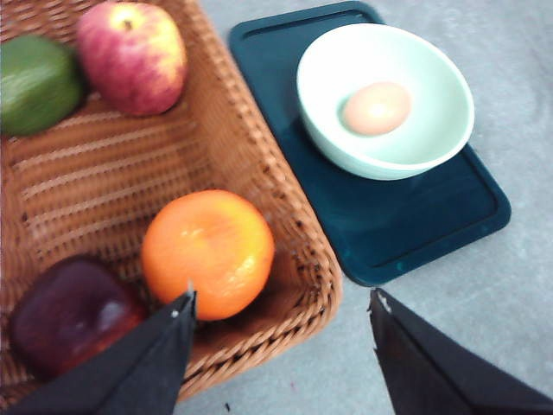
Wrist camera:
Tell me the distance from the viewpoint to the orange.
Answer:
about 21.8 centimetres
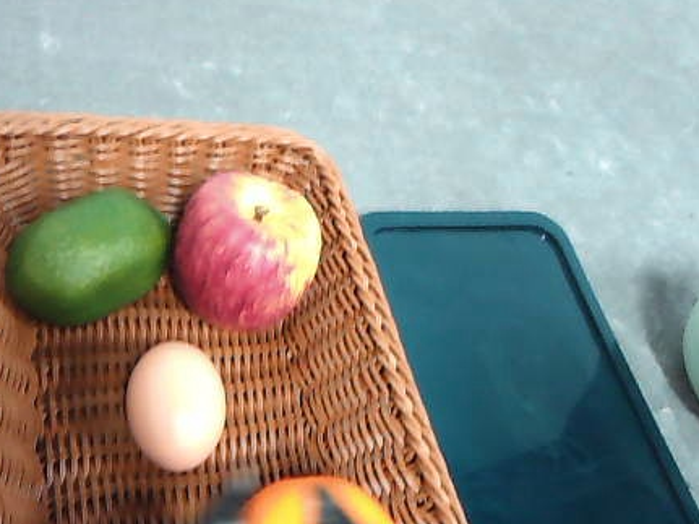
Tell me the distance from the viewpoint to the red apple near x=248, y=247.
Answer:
about 33.2 centimetres
